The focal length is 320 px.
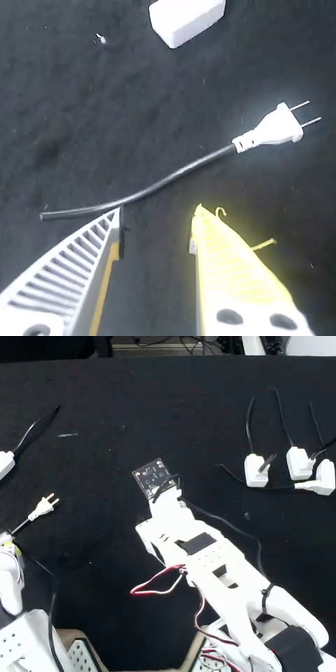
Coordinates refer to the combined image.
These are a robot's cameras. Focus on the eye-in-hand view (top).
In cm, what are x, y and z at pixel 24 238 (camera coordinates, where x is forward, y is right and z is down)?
(20.3, -9.2, 4.5)

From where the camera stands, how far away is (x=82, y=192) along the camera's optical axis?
0.206m

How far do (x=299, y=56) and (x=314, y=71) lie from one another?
14 mm

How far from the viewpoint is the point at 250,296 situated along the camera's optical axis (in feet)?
0.263

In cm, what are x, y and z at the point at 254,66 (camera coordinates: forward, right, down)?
(21.6, 5.8, -6.8)

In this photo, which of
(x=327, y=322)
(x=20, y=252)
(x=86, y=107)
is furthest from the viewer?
(x=86, y=107)

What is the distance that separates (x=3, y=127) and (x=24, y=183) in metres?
0.048

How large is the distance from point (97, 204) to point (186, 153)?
2.60 inches

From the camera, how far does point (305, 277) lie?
0.583 ft

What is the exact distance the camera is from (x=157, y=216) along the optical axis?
196 mm

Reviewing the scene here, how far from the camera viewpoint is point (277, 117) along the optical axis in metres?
0.192

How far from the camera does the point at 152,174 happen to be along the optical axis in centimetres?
20.3

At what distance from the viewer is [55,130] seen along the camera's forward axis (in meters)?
0.221

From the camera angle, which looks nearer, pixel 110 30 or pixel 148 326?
pixel 148 326

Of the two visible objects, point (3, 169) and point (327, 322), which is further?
point (3, 169)

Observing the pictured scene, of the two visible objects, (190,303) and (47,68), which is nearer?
(190,303)

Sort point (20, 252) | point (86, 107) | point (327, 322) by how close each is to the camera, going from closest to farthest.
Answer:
point (327, 322)
point (20, 252)
point (86, 107)

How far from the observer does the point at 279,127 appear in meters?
0.191

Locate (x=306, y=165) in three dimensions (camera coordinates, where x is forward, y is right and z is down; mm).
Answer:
(194, 82, -2)

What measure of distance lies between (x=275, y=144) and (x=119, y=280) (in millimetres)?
125

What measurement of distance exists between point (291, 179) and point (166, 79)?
0.105m

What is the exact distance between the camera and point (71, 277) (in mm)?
87
